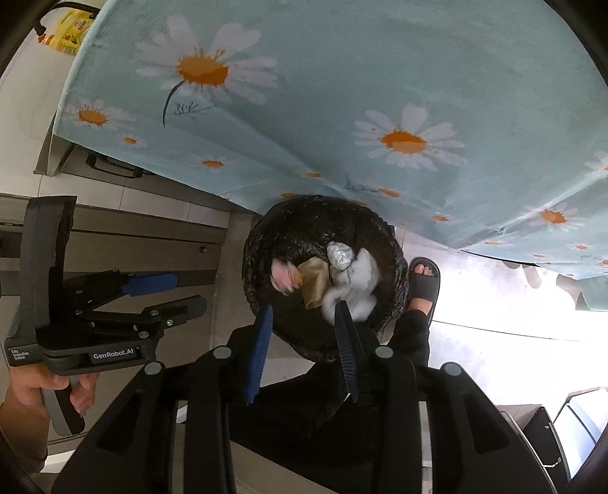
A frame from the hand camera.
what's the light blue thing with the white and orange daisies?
It's a daisy-print cloth draped like a table cover.
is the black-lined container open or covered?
open
The bin located at (x=380, y=243) or the spot at pixel (x=121, y=228): which one is farther away from the camera?
The spot at pixel (x=121, y=228)
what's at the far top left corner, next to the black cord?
a yellow packet
